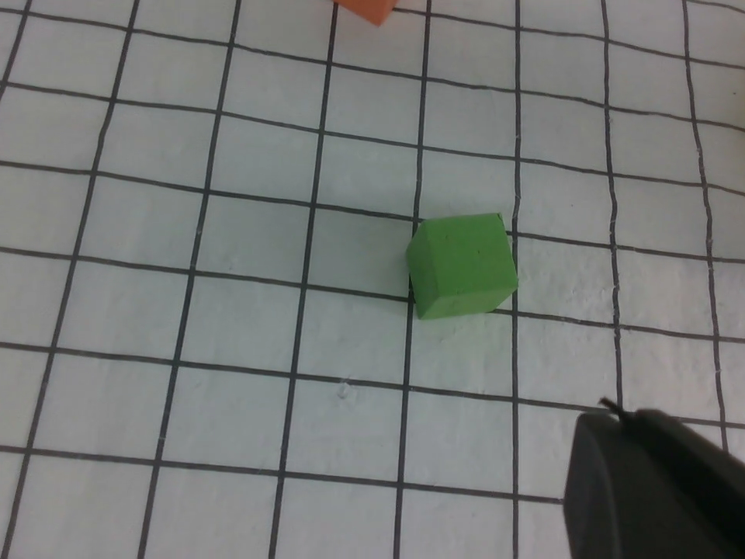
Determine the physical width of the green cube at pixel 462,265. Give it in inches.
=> 1.8
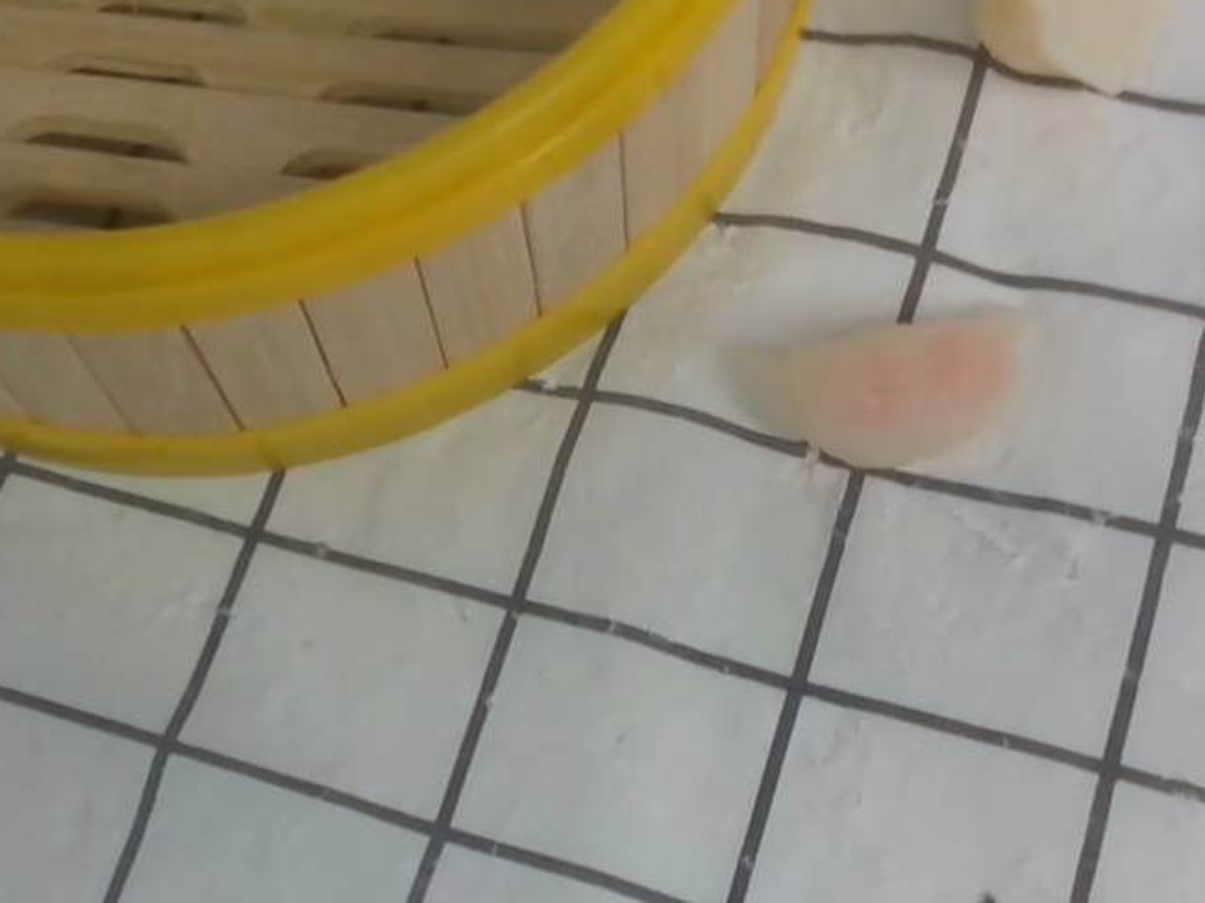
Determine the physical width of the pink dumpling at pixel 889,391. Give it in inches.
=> 0.9
